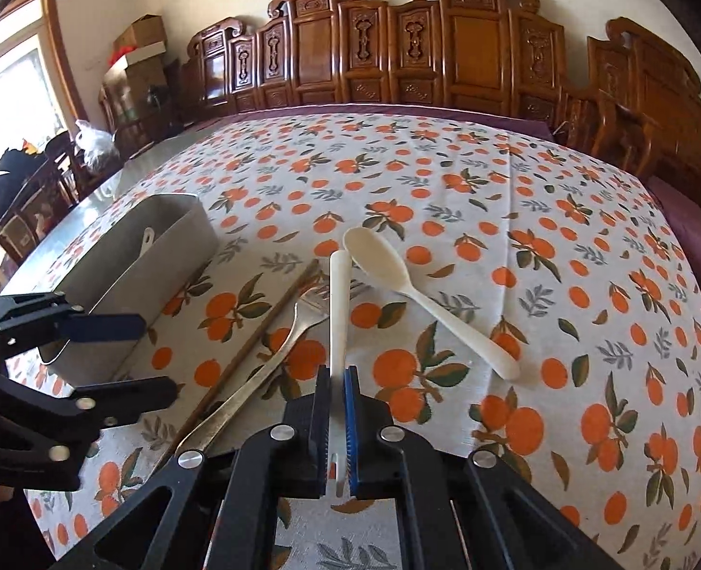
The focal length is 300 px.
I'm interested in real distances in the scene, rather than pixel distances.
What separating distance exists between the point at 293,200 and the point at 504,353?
258 mm

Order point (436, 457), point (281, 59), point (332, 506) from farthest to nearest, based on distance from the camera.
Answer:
1. point (281, 59)
2. point (332, 506)
3. point (436, 457)

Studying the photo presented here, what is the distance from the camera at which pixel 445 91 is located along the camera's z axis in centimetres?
92.9

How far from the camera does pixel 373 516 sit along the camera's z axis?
0.361ft

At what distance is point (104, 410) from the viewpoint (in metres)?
0.08

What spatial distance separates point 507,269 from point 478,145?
0.28 m

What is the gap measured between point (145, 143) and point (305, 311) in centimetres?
192.5

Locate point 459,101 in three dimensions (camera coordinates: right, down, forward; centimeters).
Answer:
(42.6, -71.3, 92.9)

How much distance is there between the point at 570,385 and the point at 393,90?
123.4cm

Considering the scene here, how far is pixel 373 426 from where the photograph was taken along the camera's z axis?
8.3 centimetres

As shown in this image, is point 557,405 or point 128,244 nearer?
point 557,405

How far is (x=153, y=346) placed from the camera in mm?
195

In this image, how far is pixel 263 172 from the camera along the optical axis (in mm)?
386

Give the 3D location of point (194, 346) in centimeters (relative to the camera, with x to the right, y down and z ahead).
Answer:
(-11.4, 4.4, 19.2)

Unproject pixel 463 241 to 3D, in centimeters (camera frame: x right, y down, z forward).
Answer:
(9.5, -3.7, 23.6)

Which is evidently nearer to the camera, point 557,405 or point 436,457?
point 436,457

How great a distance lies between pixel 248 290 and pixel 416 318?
12.9 centimetres

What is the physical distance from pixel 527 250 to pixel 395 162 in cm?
20.4

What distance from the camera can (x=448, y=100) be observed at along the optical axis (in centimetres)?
94.5

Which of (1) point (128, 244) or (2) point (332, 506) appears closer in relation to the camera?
(2) point (332, 506)

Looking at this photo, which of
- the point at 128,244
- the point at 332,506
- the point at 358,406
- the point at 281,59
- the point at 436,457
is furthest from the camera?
the point at 281,59

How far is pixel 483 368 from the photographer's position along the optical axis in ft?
0.52

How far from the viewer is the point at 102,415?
0.08 m
